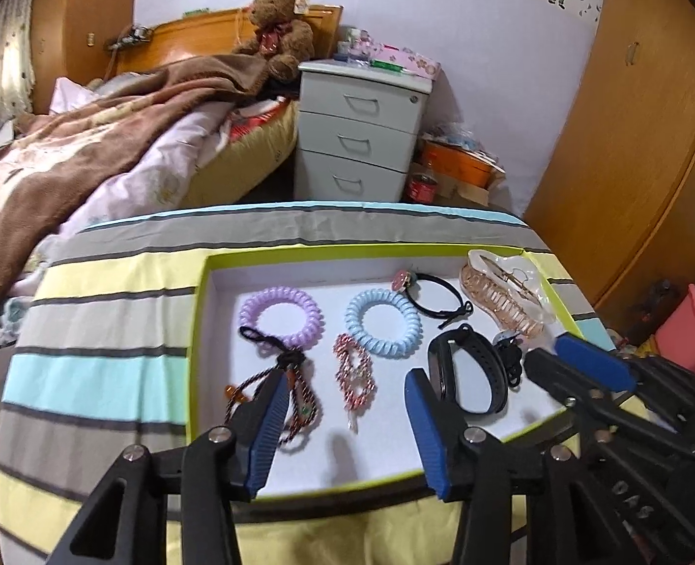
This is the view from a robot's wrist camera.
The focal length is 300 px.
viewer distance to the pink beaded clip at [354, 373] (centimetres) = 18
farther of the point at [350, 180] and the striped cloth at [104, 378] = point at [350, 180]
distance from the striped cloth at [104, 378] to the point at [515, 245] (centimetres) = 41
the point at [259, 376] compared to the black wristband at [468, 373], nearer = point at [259, 376]
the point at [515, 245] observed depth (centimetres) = 32
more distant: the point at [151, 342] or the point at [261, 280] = point at [261, 280]
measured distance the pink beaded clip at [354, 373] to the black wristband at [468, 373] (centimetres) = 8
